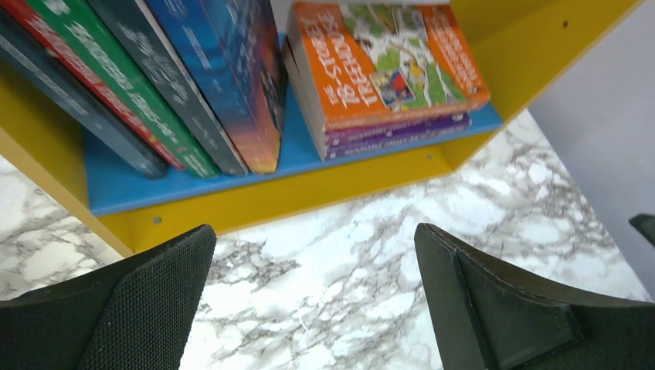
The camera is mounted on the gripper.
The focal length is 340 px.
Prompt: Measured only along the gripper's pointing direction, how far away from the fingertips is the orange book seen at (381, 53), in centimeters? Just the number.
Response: 24.6

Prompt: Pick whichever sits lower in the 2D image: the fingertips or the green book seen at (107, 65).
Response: the fingertips

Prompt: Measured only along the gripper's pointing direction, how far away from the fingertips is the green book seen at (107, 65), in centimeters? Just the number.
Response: 9.6

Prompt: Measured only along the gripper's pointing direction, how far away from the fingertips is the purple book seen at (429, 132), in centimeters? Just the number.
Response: 22.0

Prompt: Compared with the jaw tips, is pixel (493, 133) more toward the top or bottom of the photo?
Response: top

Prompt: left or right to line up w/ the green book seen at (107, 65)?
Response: left

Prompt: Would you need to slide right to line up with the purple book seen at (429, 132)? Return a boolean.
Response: true

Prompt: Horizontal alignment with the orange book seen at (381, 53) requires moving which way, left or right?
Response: right

